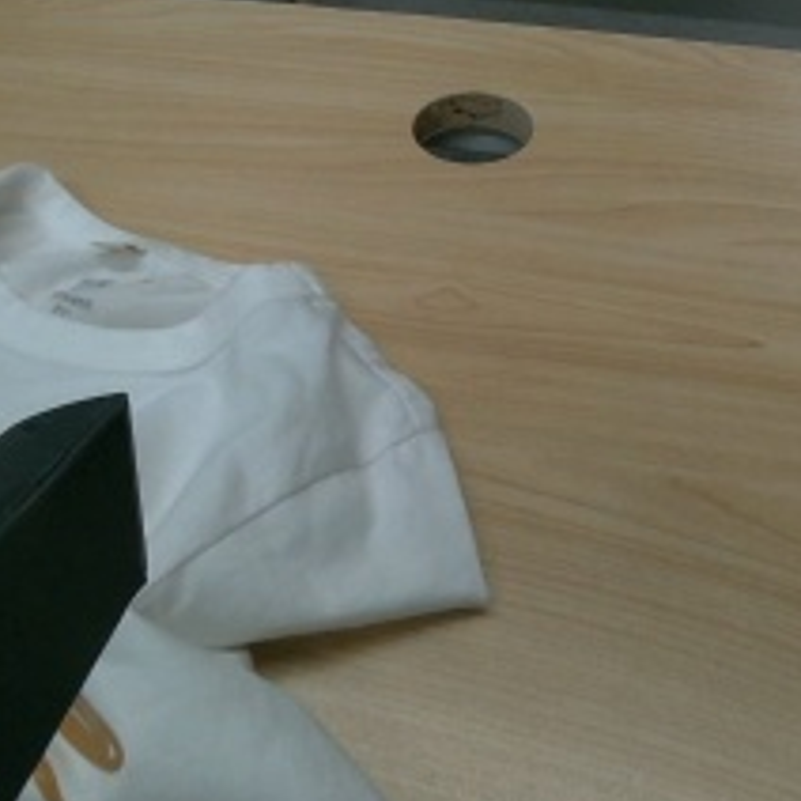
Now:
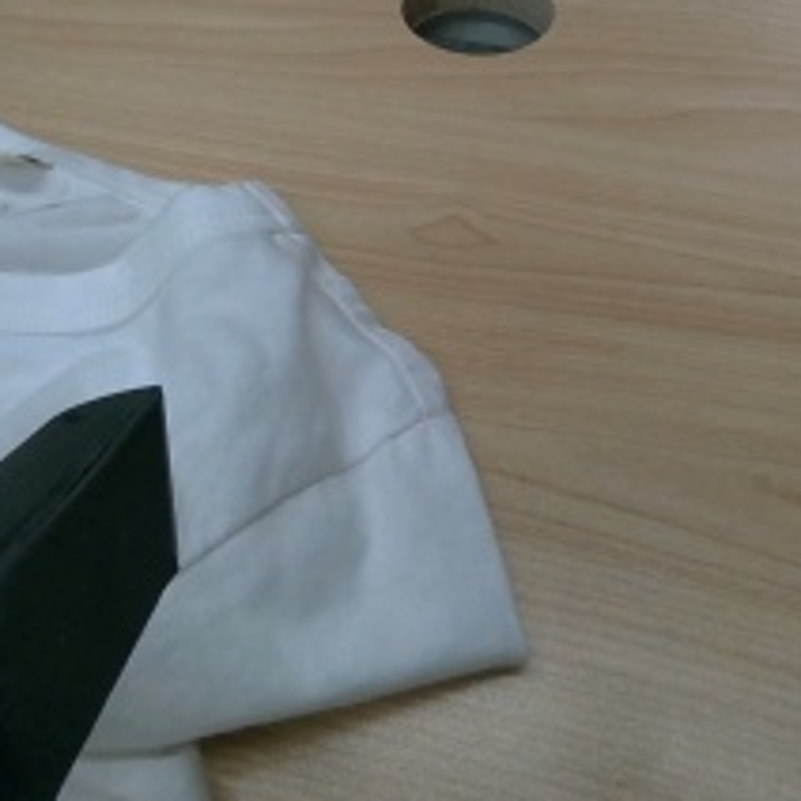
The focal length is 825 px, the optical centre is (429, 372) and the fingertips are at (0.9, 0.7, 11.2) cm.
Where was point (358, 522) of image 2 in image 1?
[368, 502]
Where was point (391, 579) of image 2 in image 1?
[390, 541]
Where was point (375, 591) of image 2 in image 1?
[379, 548]
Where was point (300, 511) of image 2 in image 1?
[326, 491]
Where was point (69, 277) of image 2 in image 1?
[160, 332]
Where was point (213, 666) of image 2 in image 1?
[262, 589]
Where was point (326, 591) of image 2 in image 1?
[343, 546]
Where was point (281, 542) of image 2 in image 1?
[312, 510]
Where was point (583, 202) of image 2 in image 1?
[548, 275]
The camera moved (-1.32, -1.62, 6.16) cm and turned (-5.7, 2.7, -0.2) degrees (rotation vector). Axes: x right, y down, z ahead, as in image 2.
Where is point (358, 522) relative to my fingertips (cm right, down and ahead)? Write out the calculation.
Same point in image 1: (368, 502)
Lens distortion: small
Without the rotation = (368, 502) rotated by (5.7, -2.7, 0.2) degrees = (329, 419)
Disparity in y = 419 - 522 = -103 px
Pixels from centre = 419 - 372 = 47 px
Depth = (focal length * move down - pixels from centre * move ahead) / disparity = (825 * (-1.62) - 47 * 6.16) / (-103) = (-1336.5 - 289.52) / (-103) = -1626.02 / (-103) = 15.8 cm
Right of the camera = (x - centre x) * depth / focal length = (358 - 429) * 15.8 / 825 = -1.4 cm
Down from the camera = (y - centre y) * depth / focal length = (522 - 372) * 15.8 / 825 = 2.9 cm
From the fingertips = (right, down, depth) - fingertips = (-1.4, 2.9, 15.8) - (0.9, 0.7, 11.2) = (-2.3, 2.2, 4.6) cm
Between the fingers? no
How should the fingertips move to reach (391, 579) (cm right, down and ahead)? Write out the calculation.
Same point in image 1: (390, 541)
Lens distortion: small
Without the rotation = (390, 541) rotated by (5.7, -2.7, 0.2) degrees = (351, 457)
Disparity in y = 457 - 579 = -122 px
Pixels from centre = 457 - 372 = 85 px
Depth = (focal length * move down - pixels from centre * move ahead) / disparity = (825 * (-1.62) - 85 * 6.16) / (-122) = (-1336.5 - 523.6) / (-122) = -1860.1 / (-122) = 15.2 cm
Right of the camera = (x - centre x) * depth / focal length = (391 - 429) * 15.2 / 825 = -0.7 cm
Down from the camera = (y - centre y) * depth / focal length = (579 - 372) * 15.2 / 825 = 3.8 cm
From the fingertips = (right, down, depth) - fingertips = (-0.7, 3.8, 15.2) - (0.9, 0.7, 11.2) = (-1.6, 3.1, 4.0) cm
Between the fingers? no
